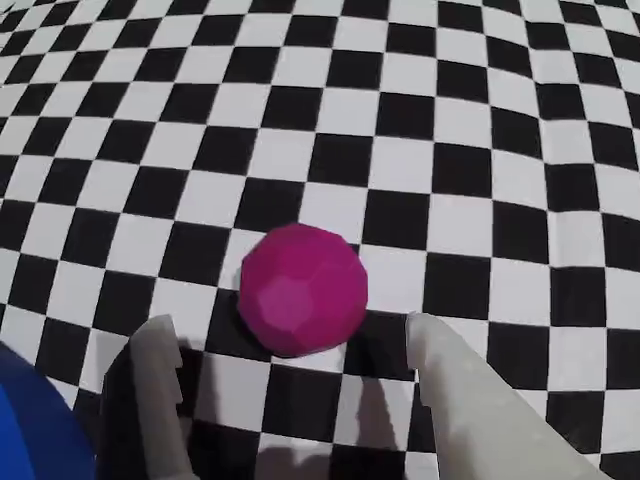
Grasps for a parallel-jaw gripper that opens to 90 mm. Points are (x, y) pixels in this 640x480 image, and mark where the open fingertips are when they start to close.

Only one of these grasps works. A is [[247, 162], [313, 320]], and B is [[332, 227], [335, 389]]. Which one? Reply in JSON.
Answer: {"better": "B", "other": "finger_hits_object"}

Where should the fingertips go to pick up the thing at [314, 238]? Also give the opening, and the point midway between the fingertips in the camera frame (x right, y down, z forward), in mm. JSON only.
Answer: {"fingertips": [[208, 326], [405, 283]], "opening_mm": 56, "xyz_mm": [-15, 19, 149]}

